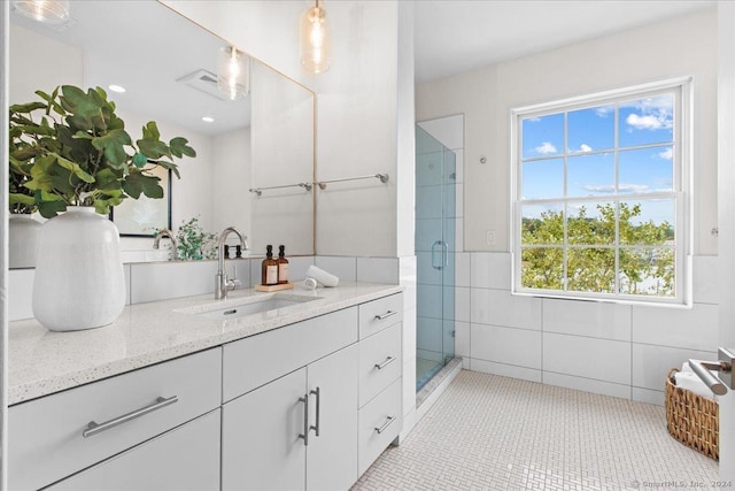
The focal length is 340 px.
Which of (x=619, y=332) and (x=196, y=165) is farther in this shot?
(x=619, y=332)

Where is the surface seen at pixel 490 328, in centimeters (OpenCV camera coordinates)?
(103, 69, 287)

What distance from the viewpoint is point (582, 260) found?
2631 mm

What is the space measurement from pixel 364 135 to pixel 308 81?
1.88 feet

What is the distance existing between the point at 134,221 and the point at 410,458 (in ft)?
5.42

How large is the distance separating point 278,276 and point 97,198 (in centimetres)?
85

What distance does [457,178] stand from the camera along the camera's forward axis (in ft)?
9.89

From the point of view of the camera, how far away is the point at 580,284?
264 centimetres

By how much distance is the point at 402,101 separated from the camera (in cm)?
196

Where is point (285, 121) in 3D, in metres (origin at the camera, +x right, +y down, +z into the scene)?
(-0.49, -0.74, 2.04)

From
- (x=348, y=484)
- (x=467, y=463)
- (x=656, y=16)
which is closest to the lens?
(x=348, y=484)

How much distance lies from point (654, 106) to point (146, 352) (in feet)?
10.6

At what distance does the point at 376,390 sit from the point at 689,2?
2987 mm

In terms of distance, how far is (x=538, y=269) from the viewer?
2.78 metres

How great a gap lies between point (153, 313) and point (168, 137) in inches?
29.2

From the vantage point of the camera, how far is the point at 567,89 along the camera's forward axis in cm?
261

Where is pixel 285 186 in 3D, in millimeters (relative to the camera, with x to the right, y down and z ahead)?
(-488, -348, 2047)

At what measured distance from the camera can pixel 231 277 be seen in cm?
168

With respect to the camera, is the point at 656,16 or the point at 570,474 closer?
the point at 570,474

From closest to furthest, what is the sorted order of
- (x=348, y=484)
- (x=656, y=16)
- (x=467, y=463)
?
(x=348, y=484), (x=467, y=463), (x=656, y=16)

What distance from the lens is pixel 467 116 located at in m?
2.97

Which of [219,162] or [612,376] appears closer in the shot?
[219,162]

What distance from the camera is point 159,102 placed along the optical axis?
139 centimetres
